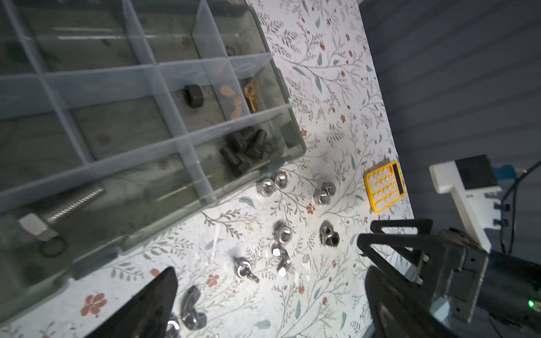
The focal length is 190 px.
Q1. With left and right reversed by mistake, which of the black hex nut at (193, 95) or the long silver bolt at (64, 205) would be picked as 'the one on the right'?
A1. The long silver bolt

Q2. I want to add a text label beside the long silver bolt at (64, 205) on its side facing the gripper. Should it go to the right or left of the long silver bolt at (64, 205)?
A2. Right

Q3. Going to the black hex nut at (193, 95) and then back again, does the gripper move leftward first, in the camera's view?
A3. Yes

